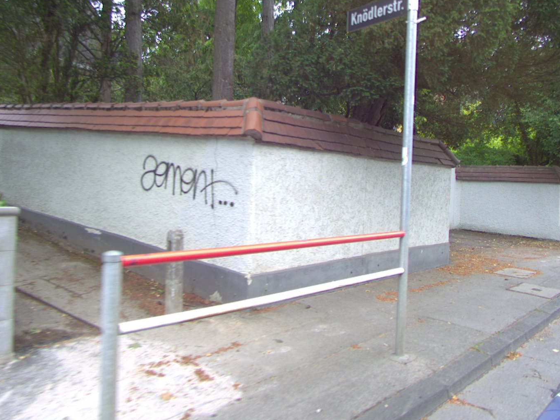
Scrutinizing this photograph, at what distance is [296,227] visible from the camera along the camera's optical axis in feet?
16.1

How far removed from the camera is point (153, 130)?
16.3 feet

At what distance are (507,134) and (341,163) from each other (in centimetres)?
1653

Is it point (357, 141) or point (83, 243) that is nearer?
point (357, 141)

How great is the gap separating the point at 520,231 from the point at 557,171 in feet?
6.99

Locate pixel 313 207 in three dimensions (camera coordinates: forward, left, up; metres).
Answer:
(5.12, -0.41, 0.03)

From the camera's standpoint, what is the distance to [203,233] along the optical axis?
187 inches

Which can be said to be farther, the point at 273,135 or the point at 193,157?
the point at 193,157

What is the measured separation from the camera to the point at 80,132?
6017 millimetres

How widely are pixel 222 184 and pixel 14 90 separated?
5.38 meters

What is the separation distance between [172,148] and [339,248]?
2527 millimetres

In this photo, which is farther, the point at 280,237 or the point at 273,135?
the point at 280,237

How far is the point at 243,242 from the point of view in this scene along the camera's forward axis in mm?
4471

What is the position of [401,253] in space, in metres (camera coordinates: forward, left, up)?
(6.72, -1.91, -0.66)

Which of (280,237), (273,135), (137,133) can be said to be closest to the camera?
(273,135)

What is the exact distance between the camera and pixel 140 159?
5.28 metres

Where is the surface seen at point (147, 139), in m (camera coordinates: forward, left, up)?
(5.19, 1.74, 0.88)

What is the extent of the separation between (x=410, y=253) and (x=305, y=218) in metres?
2.71

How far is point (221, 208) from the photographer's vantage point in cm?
459

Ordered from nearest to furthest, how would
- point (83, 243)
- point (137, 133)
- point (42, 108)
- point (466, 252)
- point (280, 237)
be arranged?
1. point (280, 237)
2. point (137, 133)
3. point (83, 243)
4. point (42, 108)
5. point (466, 252)

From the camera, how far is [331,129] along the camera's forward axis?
5.37m

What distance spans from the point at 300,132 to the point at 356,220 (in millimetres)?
1632

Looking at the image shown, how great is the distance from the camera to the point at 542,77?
706cm
